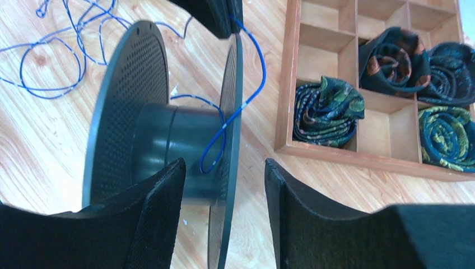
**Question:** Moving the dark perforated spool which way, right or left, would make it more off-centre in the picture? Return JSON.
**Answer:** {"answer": "left"}

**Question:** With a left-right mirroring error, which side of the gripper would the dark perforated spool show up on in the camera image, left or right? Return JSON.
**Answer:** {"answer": "right"}

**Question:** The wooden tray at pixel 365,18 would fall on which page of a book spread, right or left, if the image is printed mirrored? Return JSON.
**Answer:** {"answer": "left"}

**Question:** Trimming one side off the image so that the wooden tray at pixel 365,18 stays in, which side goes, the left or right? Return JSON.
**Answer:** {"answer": "left"}

